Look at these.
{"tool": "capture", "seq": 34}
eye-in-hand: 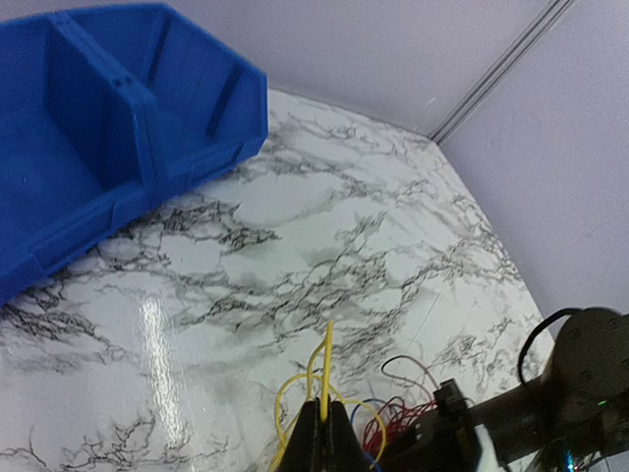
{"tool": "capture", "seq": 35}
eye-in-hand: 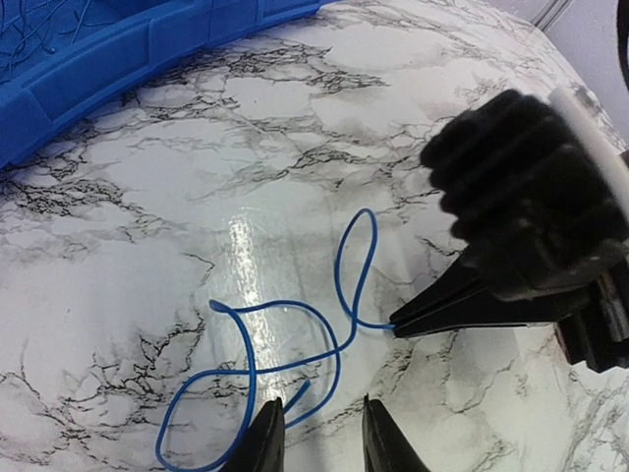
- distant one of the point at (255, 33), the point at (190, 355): the point at (255, 33)
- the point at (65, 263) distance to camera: 12.7 cm
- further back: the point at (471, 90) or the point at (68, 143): the point at (471, 90)
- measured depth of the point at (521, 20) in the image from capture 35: 50.3 cm
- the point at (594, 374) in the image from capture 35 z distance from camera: 18.6 cm
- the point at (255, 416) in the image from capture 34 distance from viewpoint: 22.8 cm
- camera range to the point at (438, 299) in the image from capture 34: 42.8 cm
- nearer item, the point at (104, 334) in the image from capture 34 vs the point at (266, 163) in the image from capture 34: the point at (104, 334) in the image from capture 34
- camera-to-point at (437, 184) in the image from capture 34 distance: 65.5 cm
